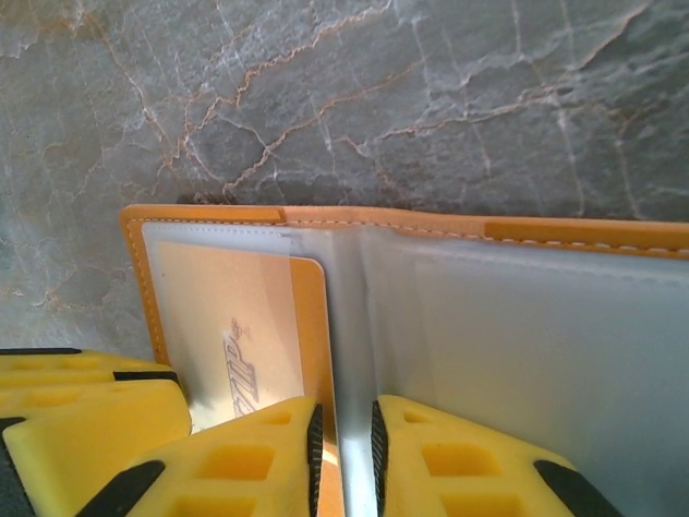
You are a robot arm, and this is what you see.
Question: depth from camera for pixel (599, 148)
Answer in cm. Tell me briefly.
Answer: Somewhere near 6.0 cm.

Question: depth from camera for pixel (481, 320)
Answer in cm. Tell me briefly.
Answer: Somewhere near 7.2 cm.

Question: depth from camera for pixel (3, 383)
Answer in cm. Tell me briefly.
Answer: Somewhere near 10.2 cm.

